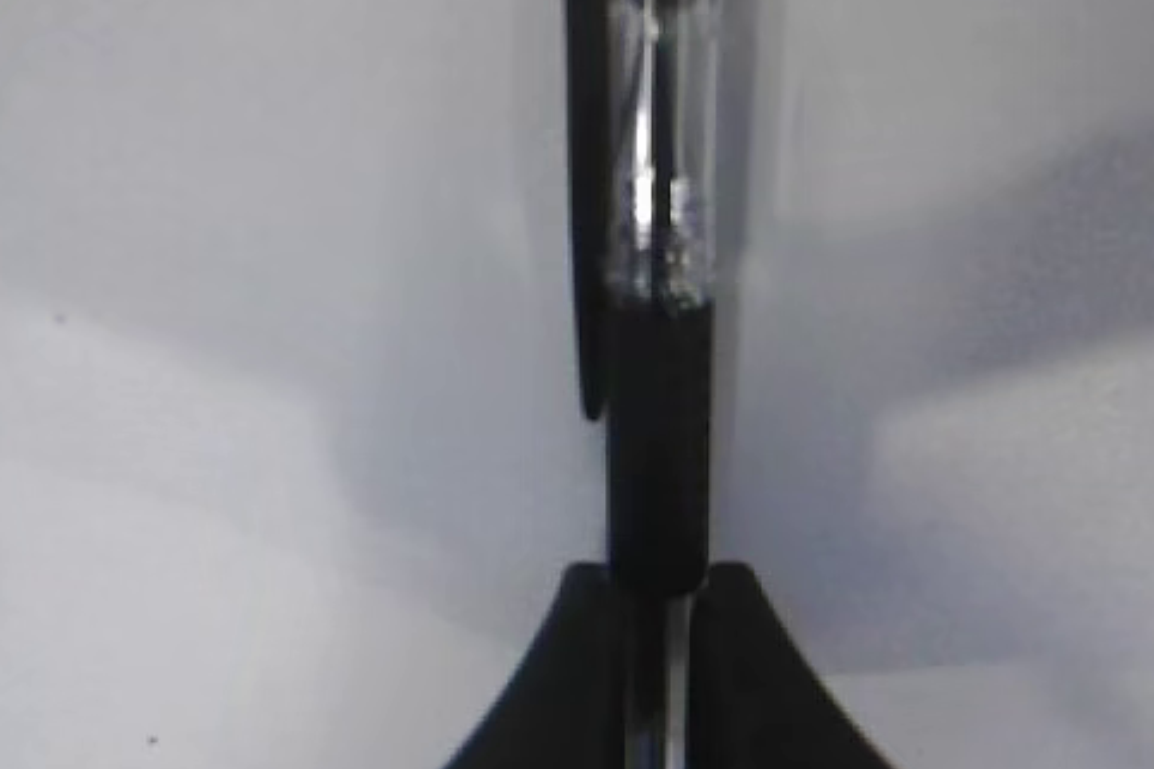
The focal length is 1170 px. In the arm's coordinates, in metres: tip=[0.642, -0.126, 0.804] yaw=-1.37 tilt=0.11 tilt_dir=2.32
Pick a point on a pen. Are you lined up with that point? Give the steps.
Pen: at (664, 281)
Spot straight below the gripper: (655, 577)
Error right in the image ≈ 0.000 m
Error up in the image ≈ 0.037 m
Image right, in the arm's axes = (cos(yaw), sin(yaw)) = (cos(-1.37), sin(-1.37)) = (0.199, -0.980)
Image up, in the arm's axes = (-sin(yaw), cos(yaw)) = (0.980, 0.199)
Move = error right · image right + error up · image up = 0.000 · (0.199, -0.980) + 0.037 · (0.980, 0.199) = (0.036, 0.007) m
New position = tip + move = (0.642, -0.126) + (0.036, 0.007) = (0.678, -0.119) m
Length of the move = √(0.036² + 0.007²) = 0.037 m
Lined up (within 0.02 m)? 0.037 ≥ 0.02, so no
